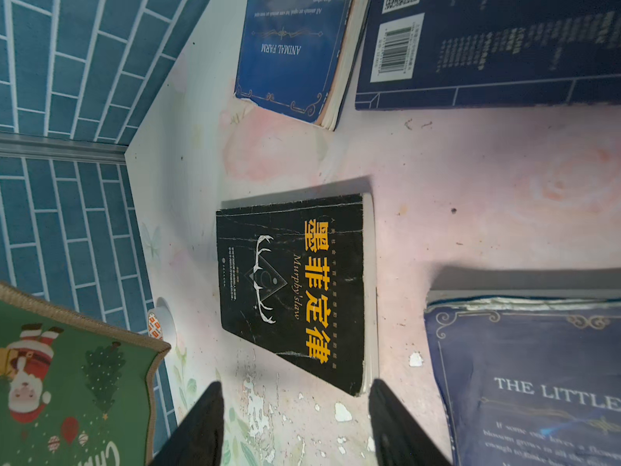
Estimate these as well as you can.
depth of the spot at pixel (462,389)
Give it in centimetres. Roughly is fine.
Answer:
17 cm
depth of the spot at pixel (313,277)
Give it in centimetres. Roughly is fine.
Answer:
24 cm
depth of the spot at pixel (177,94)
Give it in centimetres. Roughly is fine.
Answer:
39 cm
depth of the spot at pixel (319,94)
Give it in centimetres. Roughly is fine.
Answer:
21 cm
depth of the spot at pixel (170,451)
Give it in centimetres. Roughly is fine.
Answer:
6 cm
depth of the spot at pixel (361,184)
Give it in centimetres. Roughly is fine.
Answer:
21 cm
